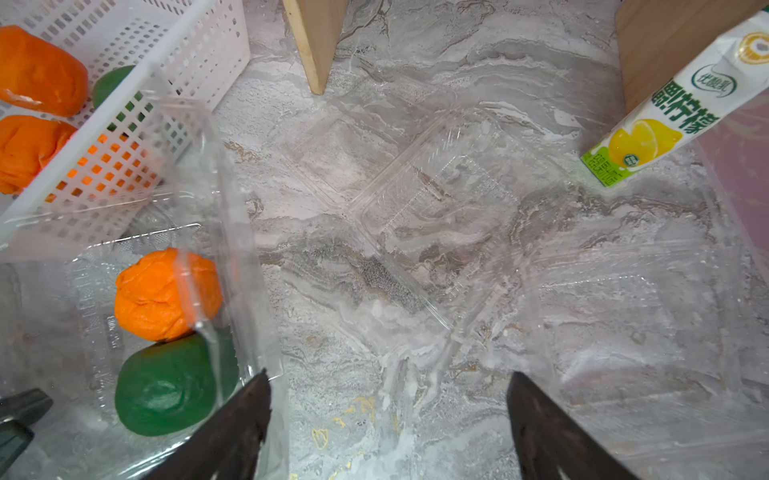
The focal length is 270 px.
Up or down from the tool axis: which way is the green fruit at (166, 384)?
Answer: down
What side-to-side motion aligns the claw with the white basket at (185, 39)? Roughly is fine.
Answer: left: 18 centimeters
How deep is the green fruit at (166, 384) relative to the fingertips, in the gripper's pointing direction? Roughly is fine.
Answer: 6 centimeters
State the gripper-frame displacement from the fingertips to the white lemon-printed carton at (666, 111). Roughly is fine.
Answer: right: 23 centimeters / up: 7 centimeters / forward: 18 centimeters
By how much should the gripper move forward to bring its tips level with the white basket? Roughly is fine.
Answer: 22 centimeters
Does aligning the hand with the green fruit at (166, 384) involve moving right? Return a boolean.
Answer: false
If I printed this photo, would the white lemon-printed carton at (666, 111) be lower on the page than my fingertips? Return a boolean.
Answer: false
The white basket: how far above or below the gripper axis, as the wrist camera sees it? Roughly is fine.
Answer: up: 13 centimeters
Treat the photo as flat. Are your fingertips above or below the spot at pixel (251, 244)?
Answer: below
